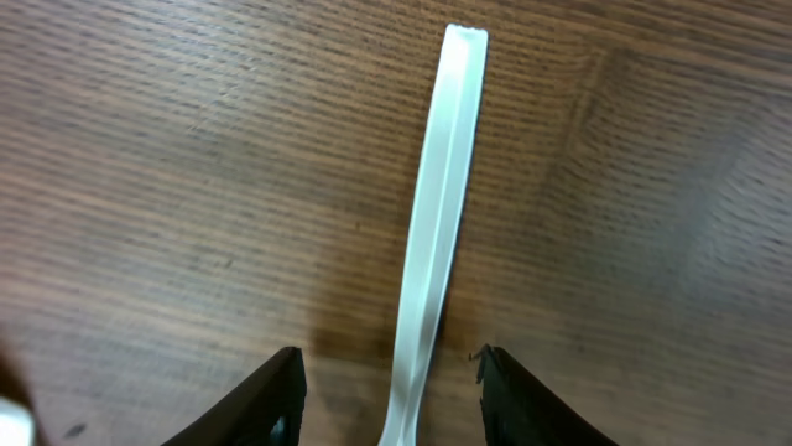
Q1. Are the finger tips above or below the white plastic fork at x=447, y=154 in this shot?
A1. below

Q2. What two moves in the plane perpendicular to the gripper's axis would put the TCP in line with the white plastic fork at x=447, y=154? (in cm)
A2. right 1.2, then up 4.6

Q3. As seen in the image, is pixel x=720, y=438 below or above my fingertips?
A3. below

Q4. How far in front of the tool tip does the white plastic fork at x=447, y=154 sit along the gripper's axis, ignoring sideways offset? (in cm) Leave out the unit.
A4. 1.8

